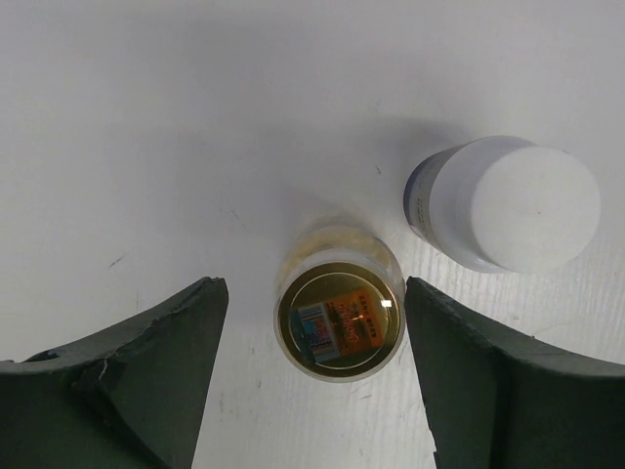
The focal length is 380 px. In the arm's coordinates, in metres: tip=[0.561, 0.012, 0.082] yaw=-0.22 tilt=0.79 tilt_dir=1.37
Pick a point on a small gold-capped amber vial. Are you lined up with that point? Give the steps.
Small gold-capped amber vial: pixel (339, 315)
Where the gripper would land if lowered straight down: (313, 284)
Gap right in the picture ≈ 0.009 m
Gap up in the picture ≈ -0.001 m
Picture right, in the arm's axes = (cos(yaw), sin(yaw)) = (cos(-0.22), sin(-0.22)) = (0.976, -0.218)
Picture up, in the arm's axes = (-sin(yaw), cos(yaw)) = (0.218, 0.976)
Move = gap right × picture right + gap up × picture up = 0.009 × (0.976, -0.218) + (-0.001) × (0.218, 0.976) = (0.009, -0.003) m
New position = tip + move = (0.561, 0.012) + (0.009, -0.003) = (0.570, 0.009) m
Length of the move = √(0.009² + (-0.003)²) = 0.009 m
Lined up (within 0.02 m)? 0.009 < 0.02, so yes
